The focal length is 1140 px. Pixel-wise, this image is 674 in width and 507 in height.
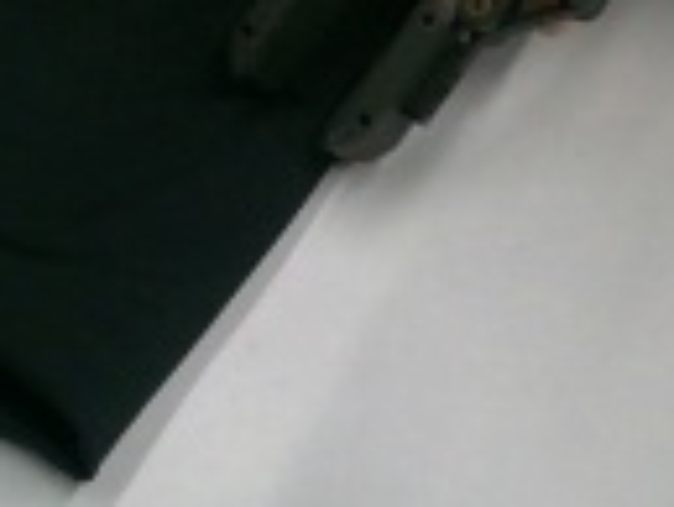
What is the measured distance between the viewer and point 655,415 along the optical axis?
0.252 m

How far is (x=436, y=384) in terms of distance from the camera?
0.246 metres

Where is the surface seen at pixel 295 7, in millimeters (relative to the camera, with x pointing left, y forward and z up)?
(10, 272, 60)

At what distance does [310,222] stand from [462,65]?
0.051m

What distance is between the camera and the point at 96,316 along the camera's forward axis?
0.216m

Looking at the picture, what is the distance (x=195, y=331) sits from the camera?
0.231 metres

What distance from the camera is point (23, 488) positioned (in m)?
0.210

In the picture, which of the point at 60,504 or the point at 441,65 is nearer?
the point at 60,504

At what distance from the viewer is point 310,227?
0.268 metres

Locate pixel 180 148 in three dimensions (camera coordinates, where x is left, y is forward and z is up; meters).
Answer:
(0.036, 0.258, 0.024)

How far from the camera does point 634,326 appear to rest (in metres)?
0.268

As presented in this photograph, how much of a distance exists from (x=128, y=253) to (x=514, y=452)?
0.291 feet

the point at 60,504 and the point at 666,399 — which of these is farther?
the point at 666,399

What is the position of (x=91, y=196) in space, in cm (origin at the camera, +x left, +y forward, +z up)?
(5.2, 23.9, 1.2)

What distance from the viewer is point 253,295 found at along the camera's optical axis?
0.251 meters

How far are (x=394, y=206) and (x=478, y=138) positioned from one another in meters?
0.038

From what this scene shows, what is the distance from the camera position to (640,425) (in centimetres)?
24.9

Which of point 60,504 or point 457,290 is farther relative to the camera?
point 457,290

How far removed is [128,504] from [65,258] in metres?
0.048

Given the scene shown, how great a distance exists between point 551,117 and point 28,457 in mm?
171
